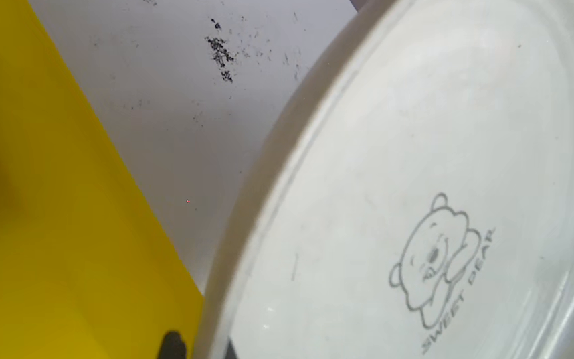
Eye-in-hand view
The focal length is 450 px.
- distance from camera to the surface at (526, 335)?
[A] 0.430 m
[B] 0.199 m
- [B] 0.199 m
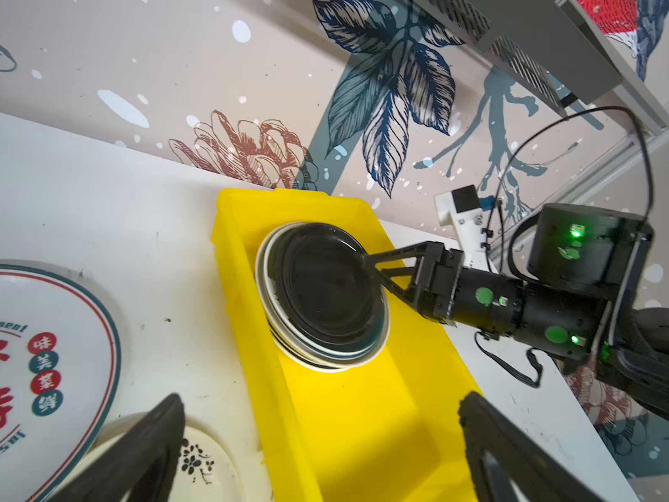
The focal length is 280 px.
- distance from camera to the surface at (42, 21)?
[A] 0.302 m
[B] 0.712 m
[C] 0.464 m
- [A] 0.302 m
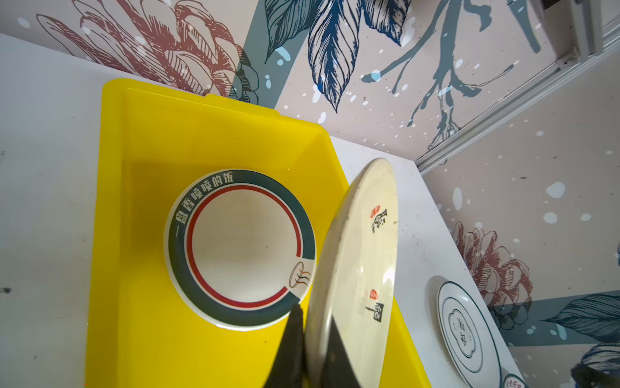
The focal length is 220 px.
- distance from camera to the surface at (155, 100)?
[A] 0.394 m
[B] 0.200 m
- [B] 0.200 m
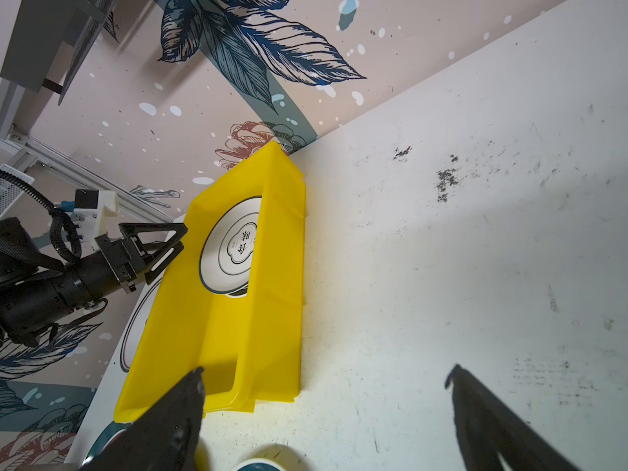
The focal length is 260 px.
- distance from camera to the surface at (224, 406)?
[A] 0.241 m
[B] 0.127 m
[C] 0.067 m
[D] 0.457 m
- [A] 0.241 m
